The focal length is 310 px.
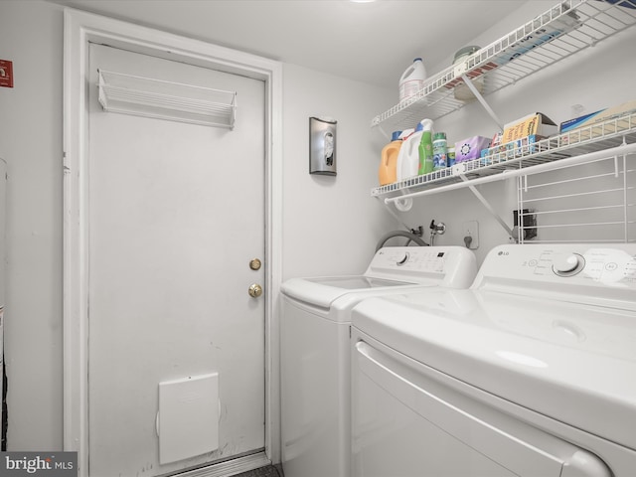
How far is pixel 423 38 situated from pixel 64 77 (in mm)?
1817

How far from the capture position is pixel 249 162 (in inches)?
75.2

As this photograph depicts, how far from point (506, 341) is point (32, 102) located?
2.04 m

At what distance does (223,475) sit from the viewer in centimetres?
173

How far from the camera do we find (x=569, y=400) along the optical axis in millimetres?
450

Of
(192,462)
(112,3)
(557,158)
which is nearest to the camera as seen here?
(557,158)

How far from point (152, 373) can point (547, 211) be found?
2.12 meters

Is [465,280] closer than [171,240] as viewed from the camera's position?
Yes

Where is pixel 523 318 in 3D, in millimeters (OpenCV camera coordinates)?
(514, 200, 768)

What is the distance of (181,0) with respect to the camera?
4.68ft

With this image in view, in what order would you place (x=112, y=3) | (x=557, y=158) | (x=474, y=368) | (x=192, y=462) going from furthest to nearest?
(x=192, y=462) > (x=112, y=3) > (x=557, y=158) > (x=474, y=368)

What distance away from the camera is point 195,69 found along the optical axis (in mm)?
1776

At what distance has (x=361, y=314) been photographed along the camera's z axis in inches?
39.3

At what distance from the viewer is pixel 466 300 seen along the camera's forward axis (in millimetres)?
1037

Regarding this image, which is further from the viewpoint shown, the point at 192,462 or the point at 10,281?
the point at 192,462

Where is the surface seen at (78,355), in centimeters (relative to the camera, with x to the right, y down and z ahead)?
(-113, 55, 145)

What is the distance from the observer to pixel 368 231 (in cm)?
214

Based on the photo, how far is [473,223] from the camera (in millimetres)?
1716

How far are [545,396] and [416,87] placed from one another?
162 cm

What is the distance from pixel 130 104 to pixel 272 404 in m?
1.88

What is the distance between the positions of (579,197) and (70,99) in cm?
229

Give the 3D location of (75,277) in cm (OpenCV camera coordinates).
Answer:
(-114, 18, 144)

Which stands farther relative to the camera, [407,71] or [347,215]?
[347,215]
